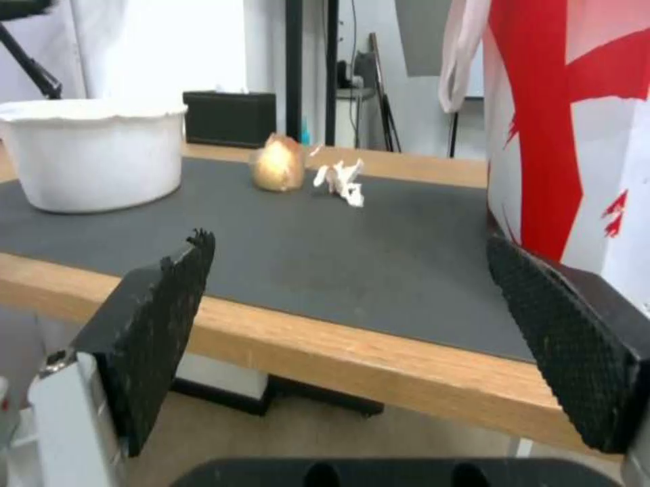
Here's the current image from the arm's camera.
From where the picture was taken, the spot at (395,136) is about 280 cm away.
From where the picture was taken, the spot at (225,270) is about 34 cm away.
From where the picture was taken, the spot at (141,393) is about 8 cm away.
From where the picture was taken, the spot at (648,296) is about 22 cm away.
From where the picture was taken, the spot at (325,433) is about 114 cm away.
